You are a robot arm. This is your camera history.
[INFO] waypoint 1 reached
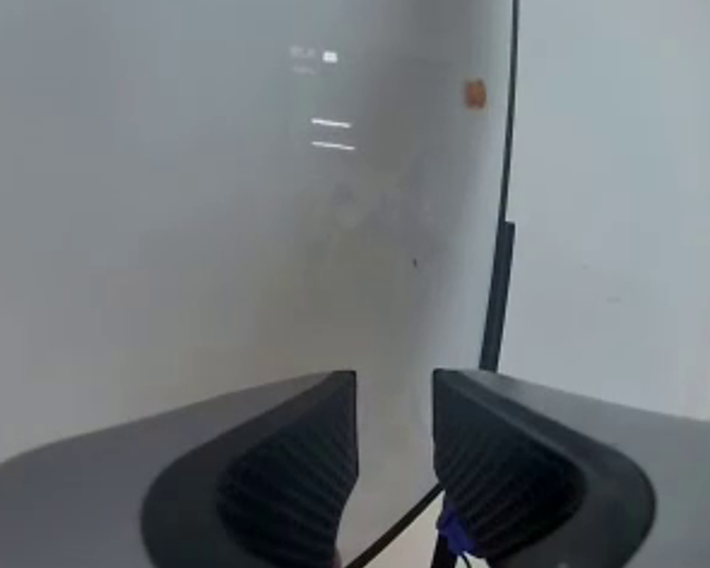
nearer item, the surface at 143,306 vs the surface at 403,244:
The surface at 143,306
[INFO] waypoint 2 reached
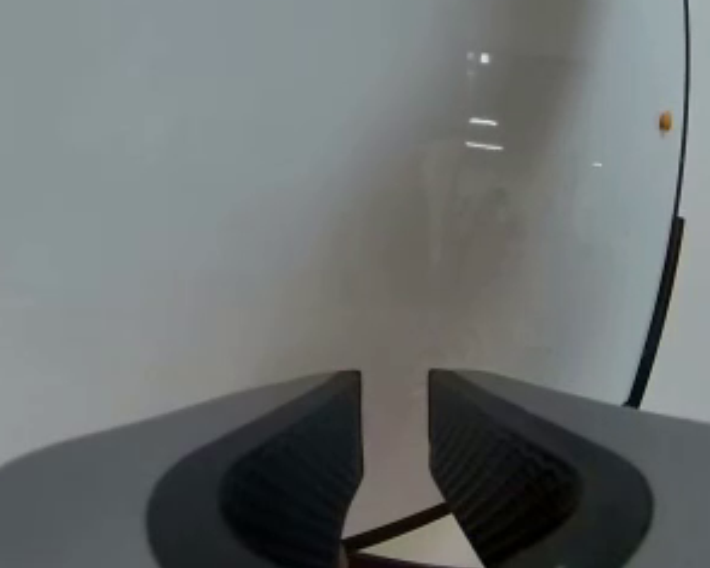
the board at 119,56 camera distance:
4.7 in
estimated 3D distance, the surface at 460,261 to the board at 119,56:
8.8 in
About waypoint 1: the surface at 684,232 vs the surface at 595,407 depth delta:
28.5 in
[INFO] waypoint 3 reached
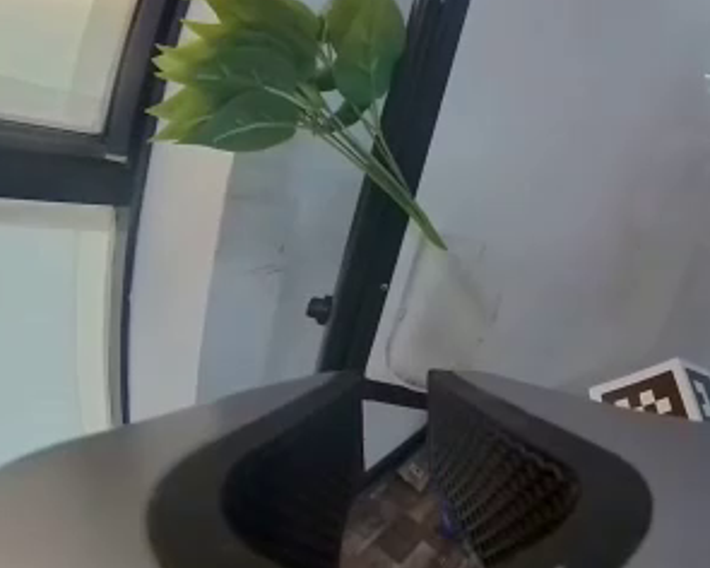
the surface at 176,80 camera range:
7.3 in
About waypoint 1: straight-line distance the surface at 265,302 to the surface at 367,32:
6.8 in
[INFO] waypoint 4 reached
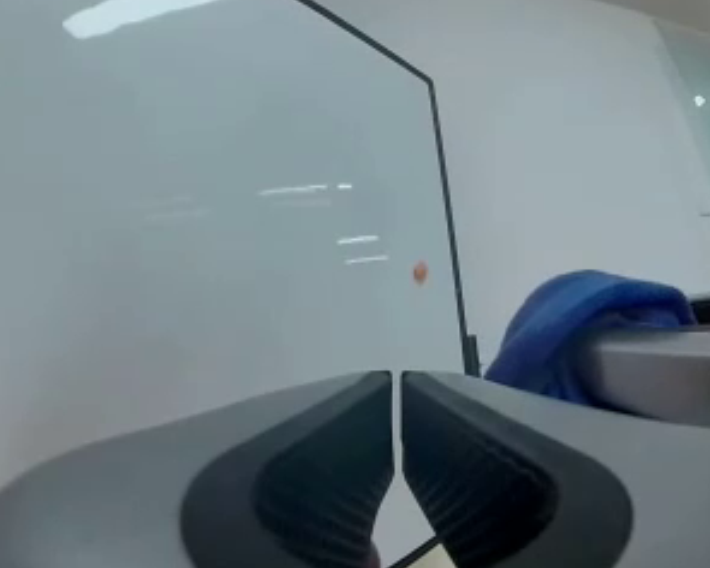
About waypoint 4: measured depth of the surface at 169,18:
13.6 in
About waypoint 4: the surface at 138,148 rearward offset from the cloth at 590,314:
8.4 in
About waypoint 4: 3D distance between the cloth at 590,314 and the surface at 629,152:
52.0 in
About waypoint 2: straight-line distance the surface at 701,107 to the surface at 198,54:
41.3 in
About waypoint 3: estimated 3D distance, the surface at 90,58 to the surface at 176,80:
17.1 in
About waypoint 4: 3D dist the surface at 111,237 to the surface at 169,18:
10.7 in
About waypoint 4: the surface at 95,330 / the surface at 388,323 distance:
14.7 in
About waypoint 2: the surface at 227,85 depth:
5.6 in
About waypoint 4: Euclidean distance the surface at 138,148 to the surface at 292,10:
13.8 in
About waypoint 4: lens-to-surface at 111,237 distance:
12.4 in
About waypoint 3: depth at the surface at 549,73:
8.7 in
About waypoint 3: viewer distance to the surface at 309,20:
6.9 in
